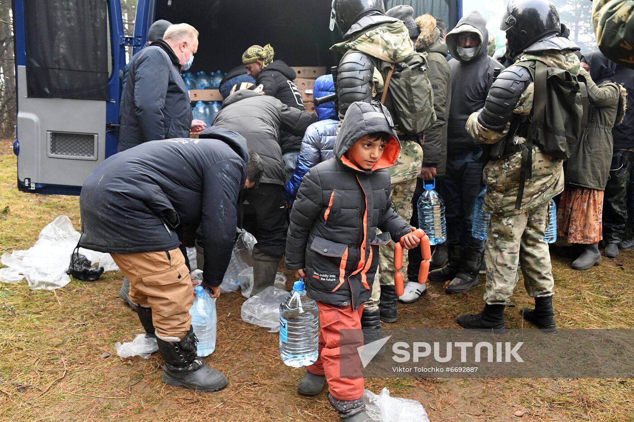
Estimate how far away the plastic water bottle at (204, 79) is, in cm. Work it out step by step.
Endpoints: (202, 71), (202, 89)
True span ≈ 28.1 cm
Apparent span = 89 − 71 = 18 px
Focal length ≈ 470 px
Distance from the camera = focal length × true span / apparent span = 470 × 28.1 / 18 = 733.7 cm
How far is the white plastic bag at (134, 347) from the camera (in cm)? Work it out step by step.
Endpoints: (116, 353), (157, 342)
True span ≈ 29.9 cm
Apparent span = √((157 − 116)² + (353 − 342)²) = 42 px
Distance from the camera = focal length × true span / apparent span = 470 × 29.9 / 42 = 334.6 cm
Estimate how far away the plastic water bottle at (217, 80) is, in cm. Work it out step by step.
Endpoints: (216, 70), (216, 88)
True span ≈ 28.5 cm
Apparent span = 88 − 70 = 18 px
Distance from the camera = focal length × true span / apparent span = 470 × 28.5 / 18 = 744.2 cm
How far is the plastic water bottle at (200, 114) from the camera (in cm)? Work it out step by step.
Endpoints: (197, 101), (209, 124)
True span ≈ 35.3 cm
Apparent span = √((209 − 197)² + (124 − 101)²) = 26 px
Distance from the camera = focal length × true span / apparent span = 470 × 35.3 / 26 = 638.1 cm
